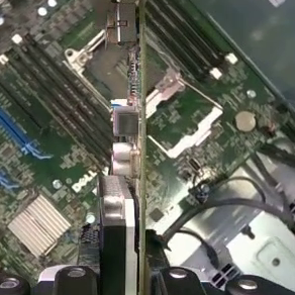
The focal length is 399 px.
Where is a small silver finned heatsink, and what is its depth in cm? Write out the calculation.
Location: (38, 228)
Opposite edges: (24, 209), (56, 243)
Span in pixels = √((56 - 24)² + (243 - 209)²) = 47 px
Actual span ≈ 4.3 cm
Distance = focal length · actual span / span in pixels = 399 · 4.3 / 47 = 36.5 cm
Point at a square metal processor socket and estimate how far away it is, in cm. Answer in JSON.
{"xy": [182, 106], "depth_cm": 38.1}
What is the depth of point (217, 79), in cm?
37.1
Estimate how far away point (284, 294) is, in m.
0.094
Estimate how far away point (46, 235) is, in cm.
37.0
